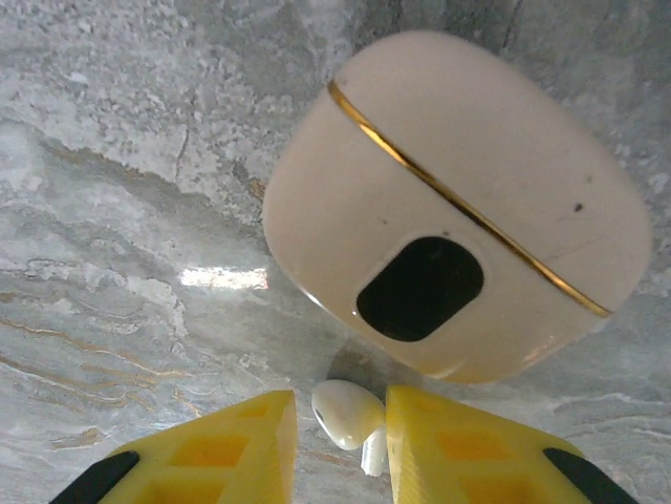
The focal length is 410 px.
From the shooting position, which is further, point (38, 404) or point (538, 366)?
point (38, 404)

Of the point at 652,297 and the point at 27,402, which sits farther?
the point at 27,402

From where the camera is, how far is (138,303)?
9.9 centimetres

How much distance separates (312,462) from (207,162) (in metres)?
0.09

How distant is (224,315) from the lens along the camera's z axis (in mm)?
96

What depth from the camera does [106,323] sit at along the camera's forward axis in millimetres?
104

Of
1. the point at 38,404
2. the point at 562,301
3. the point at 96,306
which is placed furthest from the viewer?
the point at 38,404

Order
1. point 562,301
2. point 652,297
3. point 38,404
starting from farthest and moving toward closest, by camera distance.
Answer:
point 38,404, point 652,297, point 562,301

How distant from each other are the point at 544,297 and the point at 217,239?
0.06m

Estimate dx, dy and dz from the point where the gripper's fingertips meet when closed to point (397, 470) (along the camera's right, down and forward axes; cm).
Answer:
(1.1, 0.8, -1.3)

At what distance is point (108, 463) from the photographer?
6.2cm

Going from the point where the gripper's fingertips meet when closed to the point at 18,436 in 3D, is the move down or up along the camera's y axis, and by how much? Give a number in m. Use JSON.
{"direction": "down", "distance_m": 0.026}

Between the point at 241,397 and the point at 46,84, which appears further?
the point at 241,397

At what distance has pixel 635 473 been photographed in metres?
0.10

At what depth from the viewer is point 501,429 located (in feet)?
0.23

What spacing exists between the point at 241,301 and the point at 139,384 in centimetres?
4.7

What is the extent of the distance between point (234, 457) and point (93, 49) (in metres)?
0.08

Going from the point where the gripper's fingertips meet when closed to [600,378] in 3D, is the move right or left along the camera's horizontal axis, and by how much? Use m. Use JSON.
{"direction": "right", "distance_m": 0.055}

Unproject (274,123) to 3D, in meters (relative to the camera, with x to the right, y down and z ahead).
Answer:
(-0.011, -0.023, 0.073)

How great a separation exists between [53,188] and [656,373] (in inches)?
5.25

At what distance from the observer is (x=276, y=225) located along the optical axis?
6.2 centimetres

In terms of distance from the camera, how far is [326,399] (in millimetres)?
96

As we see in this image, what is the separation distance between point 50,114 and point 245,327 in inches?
2.32

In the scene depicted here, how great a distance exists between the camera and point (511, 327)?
0.191 feet

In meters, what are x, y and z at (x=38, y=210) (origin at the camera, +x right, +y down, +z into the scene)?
(-0.067, -0.009, 0.091)

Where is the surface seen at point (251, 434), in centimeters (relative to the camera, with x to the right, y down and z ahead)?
(-1.5, 3.2, 7.0)

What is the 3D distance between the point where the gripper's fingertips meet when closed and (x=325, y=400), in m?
0.004
